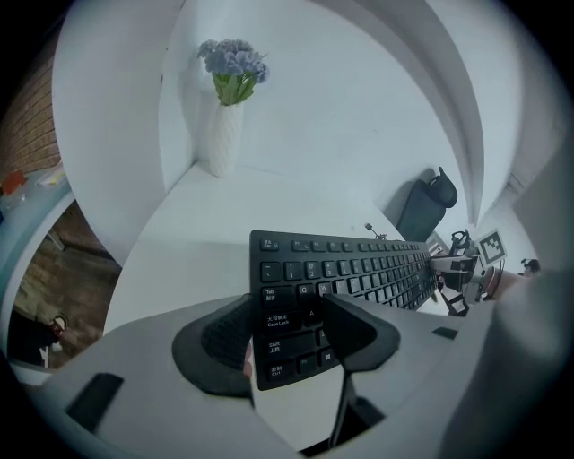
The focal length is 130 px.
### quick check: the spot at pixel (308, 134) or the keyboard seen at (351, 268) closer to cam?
the keyboard seen at (351, 268)

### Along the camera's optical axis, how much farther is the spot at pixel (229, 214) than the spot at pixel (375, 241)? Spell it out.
nine centimetres

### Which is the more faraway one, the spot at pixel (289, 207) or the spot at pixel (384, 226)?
the spot at pixel (384, 226)

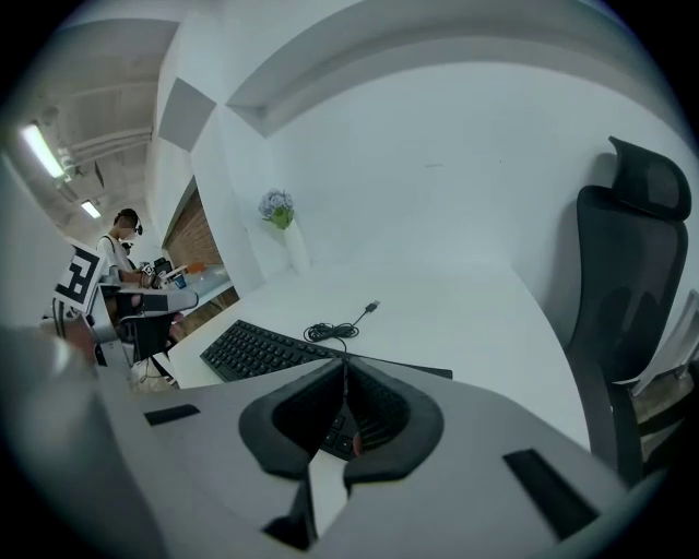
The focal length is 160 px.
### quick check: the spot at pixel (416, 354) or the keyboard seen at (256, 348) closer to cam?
the spot at pixel (416, 354)

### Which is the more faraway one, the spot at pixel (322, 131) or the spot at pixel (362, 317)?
the spot at pixel (322, 131)

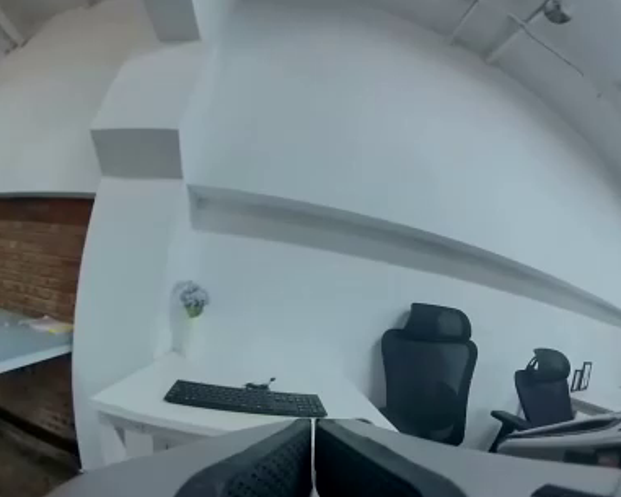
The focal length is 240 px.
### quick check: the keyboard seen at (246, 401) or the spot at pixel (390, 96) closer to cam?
the keyboard seen at (246, 401)

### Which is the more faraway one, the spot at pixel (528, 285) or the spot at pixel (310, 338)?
the spot at pixel (528, 285)

